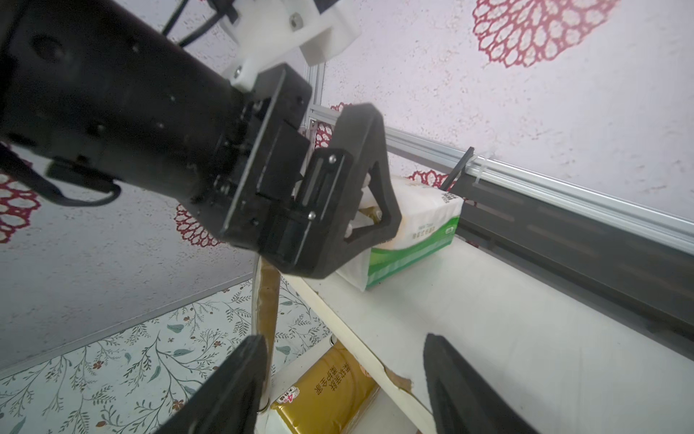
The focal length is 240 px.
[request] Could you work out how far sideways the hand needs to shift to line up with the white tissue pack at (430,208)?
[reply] right: 0.071 metres
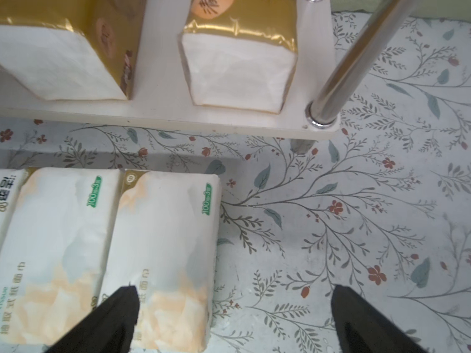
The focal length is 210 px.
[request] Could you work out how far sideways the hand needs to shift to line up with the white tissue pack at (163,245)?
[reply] left: 0.060 metres
